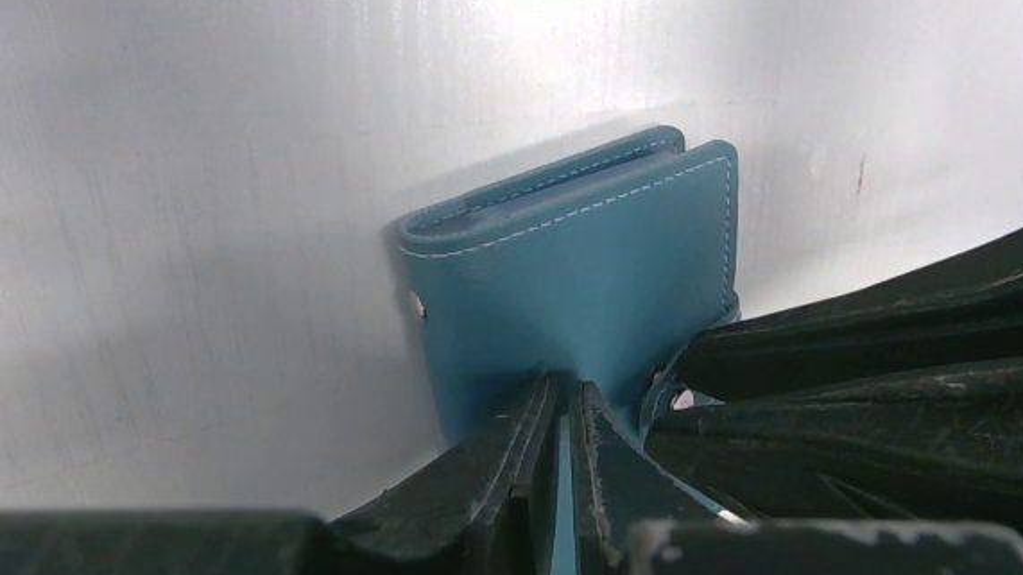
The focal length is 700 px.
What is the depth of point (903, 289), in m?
0.136
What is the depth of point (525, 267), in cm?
14.0
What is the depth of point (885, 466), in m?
0.114
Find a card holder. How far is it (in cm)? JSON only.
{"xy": [574, 278], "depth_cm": 14.7}
